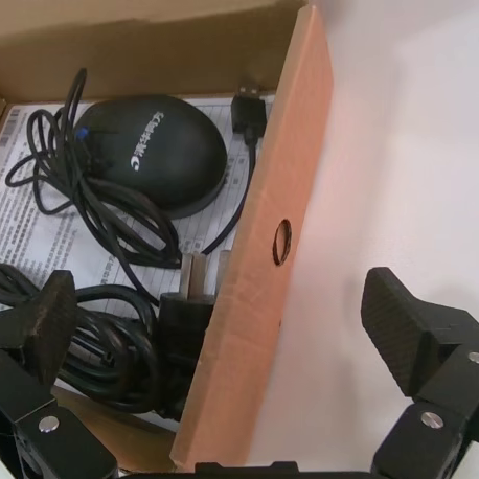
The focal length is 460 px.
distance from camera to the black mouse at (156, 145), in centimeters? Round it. 20 centimeters.
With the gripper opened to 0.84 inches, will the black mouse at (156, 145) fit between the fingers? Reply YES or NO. NO.
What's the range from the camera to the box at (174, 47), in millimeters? 207 millimeters.
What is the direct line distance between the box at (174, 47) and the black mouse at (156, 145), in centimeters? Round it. 5 centimeters.
